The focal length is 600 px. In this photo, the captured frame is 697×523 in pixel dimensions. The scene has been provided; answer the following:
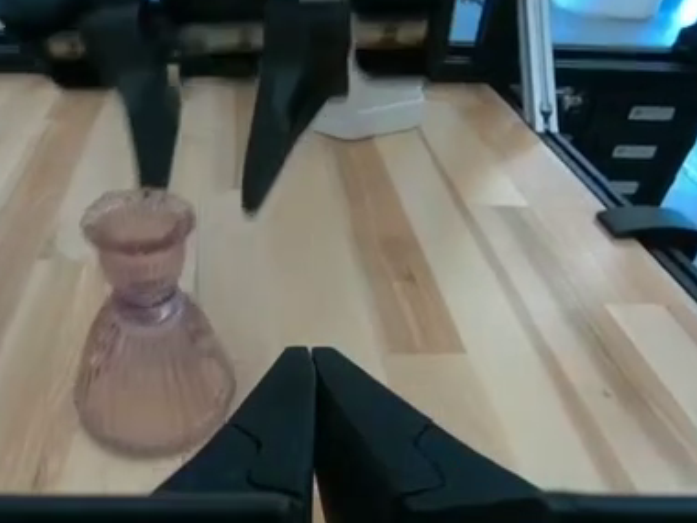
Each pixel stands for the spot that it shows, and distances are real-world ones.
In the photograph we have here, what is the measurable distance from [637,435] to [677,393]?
0.041 m

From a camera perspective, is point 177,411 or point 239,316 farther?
point 239,316

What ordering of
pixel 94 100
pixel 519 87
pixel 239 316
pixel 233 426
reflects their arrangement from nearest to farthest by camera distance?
1. pixel 233 426
2. pixel 239 316
3. pixel 94 100
4. pixel 519 87

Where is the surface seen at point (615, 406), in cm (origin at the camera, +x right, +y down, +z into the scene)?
(12.2, 6.7, 29.4)

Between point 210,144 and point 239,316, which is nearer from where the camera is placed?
point 239,316

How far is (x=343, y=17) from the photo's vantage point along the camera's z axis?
0.236m

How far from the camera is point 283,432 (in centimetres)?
7.1

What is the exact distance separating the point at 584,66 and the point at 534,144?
17.3 cm

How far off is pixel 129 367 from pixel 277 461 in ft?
0.599

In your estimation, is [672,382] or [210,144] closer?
[672,382]

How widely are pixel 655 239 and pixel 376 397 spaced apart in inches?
15.34

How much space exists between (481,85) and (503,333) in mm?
379

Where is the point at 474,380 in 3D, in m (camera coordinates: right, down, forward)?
(0.058, 0.057, 0.294)

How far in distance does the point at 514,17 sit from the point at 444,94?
93mm

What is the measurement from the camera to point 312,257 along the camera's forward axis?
0.357m

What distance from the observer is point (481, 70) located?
0.630 meters

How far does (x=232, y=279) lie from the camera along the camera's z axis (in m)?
0.331

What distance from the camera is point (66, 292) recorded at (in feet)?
0.995

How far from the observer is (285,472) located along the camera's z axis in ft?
0.202

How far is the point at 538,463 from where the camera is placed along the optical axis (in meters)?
0.260

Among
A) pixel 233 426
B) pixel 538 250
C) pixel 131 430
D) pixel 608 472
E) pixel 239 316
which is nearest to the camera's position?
pixel 233 426

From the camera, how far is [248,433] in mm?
70

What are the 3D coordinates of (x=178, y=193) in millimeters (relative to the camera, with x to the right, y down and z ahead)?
(-117, -47, 397)
